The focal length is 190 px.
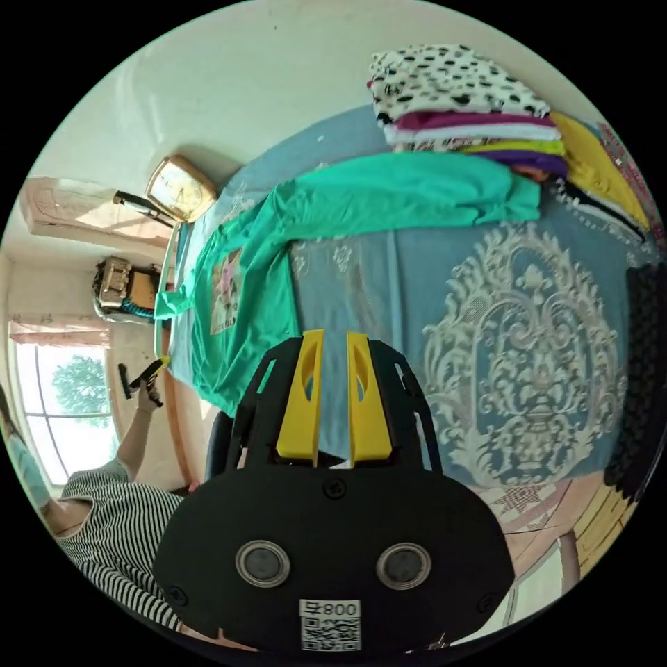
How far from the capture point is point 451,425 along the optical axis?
0.23m

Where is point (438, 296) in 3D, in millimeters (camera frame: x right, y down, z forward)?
(154, -62, 256)

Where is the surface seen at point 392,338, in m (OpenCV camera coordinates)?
(0.093, 0.000, 0.288)

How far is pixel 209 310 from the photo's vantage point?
0.59 metres

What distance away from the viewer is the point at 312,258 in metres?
0.38

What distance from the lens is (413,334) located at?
274 millimetres

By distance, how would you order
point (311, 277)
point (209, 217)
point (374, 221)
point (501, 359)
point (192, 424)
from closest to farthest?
point (501, 359)
point (374, 221)
point (311, 277)
point (209, 217)
point (192, 424)

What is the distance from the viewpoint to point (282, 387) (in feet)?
0.27

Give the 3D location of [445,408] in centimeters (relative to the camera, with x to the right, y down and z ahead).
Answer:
(16.0, 9.8, 24.0)

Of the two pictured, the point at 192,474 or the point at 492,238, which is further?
the point at 192,474

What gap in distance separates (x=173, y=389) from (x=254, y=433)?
11.284ft

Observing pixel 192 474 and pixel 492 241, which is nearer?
pixel 492 241

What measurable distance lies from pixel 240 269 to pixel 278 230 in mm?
171

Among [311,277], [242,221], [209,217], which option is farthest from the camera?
[209,217]

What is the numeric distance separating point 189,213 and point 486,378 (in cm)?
133.9

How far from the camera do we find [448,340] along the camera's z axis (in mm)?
246

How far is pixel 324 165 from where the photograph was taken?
0.38m

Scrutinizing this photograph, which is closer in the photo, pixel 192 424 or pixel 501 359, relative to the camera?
pixel 501 359

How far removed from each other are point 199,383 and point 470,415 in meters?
0.76

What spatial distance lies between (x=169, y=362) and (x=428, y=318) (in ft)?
3.81

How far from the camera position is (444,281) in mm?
252

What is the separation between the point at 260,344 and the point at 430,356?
35.8 cm

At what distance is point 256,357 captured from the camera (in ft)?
1.45
